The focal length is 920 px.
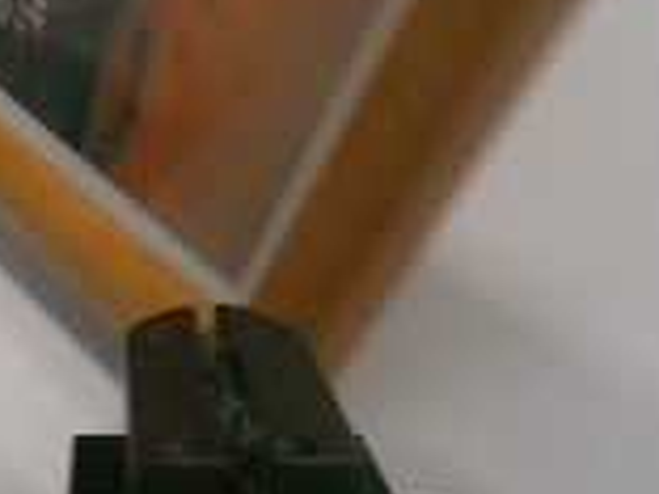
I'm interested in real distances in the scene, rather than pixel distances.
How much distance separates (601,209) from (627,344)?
0.110 feet

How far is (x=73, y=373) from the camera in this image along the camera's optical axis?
16.0 centimetres

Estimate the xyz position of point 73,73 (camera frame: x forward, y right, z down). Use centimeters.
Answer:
(15.7, -4.4, -3.0)

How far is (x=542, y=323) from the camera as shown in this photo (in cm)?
18.2

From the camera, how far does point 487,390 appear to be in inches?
6.70

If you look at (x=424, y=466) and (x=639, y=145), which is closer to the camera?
(x=424, y=466)

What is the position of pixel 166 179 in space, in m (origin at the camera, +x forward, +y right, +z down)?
(0.148, -0.026, -0.011)

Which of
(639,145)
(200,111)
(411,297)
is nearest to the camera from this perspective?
(200,111)

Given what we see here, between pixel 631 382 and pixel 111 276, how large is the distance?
3.74 inches

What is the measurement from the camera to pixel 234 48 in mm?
139

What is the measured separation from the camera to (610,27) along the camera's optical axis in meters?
0.24

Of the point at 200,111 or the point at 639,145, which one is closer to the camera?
the point at 200,111

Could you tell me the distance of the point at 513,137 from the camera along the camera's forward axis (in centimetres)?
21.4

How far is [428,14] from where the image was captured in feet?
0.40

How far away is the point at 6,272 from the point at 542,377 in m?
0.10

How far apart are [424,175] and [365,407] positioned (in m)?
0.05

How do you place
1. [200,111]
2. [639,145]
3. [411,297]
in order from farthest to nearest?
1. [639,145]
2. [411,297]
3. [200,111]

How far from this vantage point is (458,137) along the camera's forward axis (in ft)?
0.41

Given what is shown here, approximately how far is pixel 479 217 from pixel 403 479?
0.06 metres

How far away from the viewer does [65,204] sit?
15.6 centimetres

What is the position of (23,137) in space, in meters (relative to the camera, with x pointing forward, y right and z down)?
(0.165, -0.056, -0.021)
